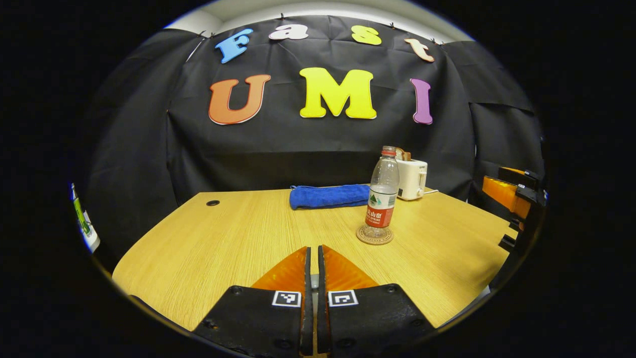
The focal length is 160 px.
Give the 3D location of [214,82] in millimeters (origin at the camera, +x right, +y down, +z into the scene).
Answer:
(-536, -579, 562)

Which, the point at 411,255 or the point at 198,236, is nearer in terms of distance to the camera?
the point at 411,255

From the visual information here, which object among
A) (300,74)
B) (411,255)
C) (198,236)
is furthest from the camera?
(300,74)

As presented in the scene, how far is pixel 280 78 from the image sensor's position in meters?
0.602

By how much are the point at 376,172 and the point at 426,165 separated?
0.355m

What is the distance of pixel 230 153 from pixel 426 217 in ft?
2.631

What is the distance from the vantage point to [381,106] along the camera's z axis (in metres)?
0.647

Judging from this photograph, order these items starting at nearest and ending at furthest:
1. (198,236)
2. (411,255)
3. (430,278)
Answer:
(430,278) < (411,255) < (198,236)

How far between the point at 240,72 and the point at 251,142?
18.03 inches

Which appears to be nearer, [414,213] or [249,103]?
[414,213]

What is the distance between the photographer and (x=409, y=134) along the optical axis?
69.2 cm

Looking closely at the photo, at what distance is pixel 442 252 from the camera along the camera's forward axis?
238 millimetres

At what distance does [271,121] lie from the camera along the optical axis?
630 mm

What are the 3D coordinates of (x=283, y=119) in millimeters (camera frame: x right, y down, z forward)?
(-146, -288, 634)

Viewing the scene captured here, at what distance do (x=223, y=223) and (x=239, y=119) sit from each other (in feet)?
1.674

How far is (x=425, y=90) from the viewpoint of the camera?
0.620 meters

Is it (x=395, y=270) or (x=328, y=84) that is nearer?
(x=395, y=270)

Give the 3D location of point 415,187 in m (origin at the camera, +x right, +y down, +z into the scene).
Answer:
(0.369, 0.035, 0.527)

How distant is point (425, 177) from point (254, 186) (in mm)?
710

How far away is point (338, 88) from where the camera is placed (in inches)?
24.25

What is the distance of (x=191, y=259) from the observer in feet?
0.664

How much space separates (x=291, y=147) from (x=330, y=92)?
1.097ft

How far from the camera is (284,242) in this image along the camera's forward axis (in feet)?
1.040
